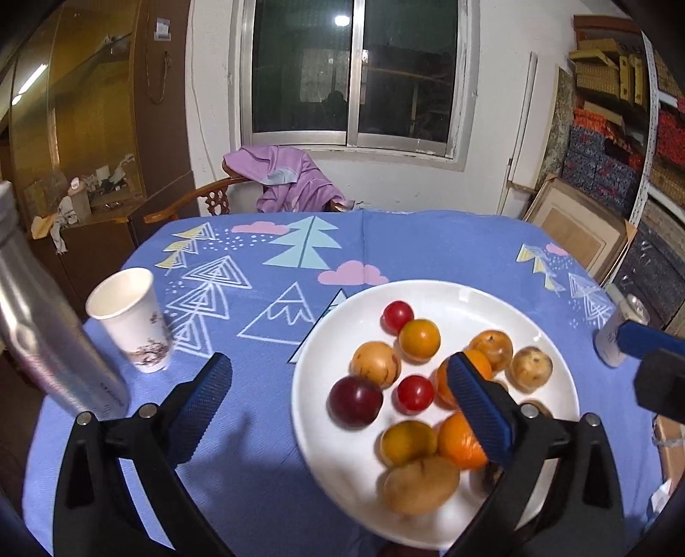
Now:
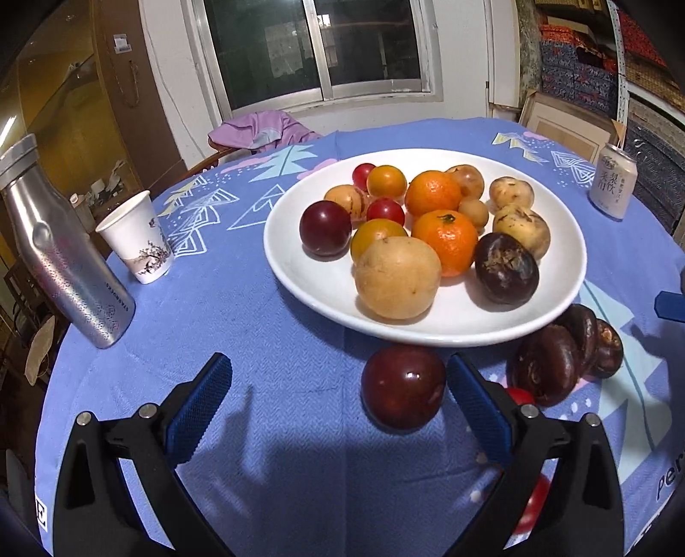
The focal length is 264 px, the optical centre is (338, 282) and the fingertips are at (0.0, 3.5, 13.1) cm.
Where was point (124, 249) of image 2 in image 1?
[121, 340]
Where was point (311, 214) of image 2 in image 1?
[344, 389]
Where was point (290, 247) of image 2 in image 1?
[315, 410]
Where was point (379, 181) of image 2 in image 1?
[414, 340]
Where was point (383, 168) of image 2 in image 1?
[420, 324]
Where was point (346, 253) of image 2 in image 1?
[372, 427]
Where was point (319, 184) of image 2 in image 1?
[348, 322]
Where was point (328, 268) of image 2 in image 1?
[351, 441]
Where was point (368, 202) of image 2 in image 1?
[400, 370]
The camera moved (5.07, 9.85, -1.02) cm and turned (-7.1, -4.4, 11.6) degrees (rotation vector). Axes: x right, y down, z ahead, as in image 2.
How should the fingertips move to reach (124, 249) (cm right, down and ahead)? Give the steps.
Match in image 1: (121, 340)
Lens distortion: too large to triangulate
Estimated depth ≈ 19.8 cm
Right of the camera ≈ -21.4 cm
Down from the camera ≈ -3.3 cm
Offset = (right, down, depth) - fingertips = (-21.4, -3.3, 19.8) - (0.0, 3.5, 13.1) = (-21.4, -6.8, 6.7) cm
Is that point where the fingertips would close? no
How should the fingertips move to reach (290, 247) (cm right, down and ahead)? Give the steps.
Match in image 1: (315, 410)
Lens distortion: too large to triangulate
Estimated depth ≈ 19.3 cm
Right of the camera = (x - centre x) * depth / focal length = (290 - 338) * 19.3 / 264 = -3.5 cm
Down from the camera = (y - centre y) * depth / focal length = (247 - 282) * 19.3 / 264 = -2.6 cm
Offset = (right, down, depth) - fingertips = (-3.5, -2.6, 19.3) - (0.0, 3.5, 13.1) = (-3.5, -6.1, 6.2) cm
Is that point where the fingertips would close? no
